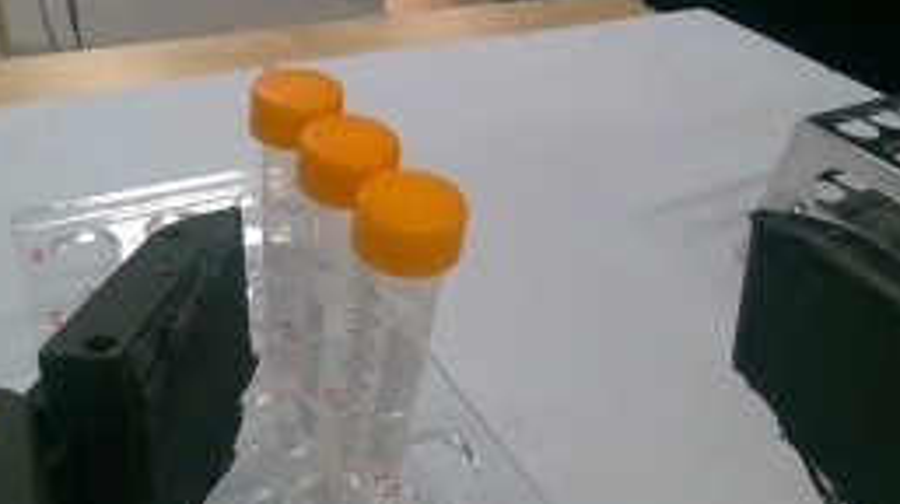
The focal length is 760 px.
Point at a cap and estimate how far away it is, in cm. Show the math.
Pixel: (407, 222)
Edge pixels: (355, 224), (464, 224)
Size in the image = 464 - 355 = 109 px
Physical size: about 2.0 cm
Distance from the camera = focal length * physical size / size in the image = 760 * 2.0 / 109 = 13.9 cm
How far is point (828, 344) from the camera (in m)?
0.084
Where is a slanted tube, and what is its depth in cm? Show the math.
Pixel: (295, 92)
Edge pixels: (295, 68), (295, 383)
Size in the image = 383 - 68 = 315 px
Physical size: about 7.2 cm
Distance from the camera = focal length * physical size / size in the image = 760 * 7.2 / 315 = 17.4 cm
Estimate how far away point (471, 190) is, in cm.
37.4
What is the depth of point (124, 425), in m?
0.068
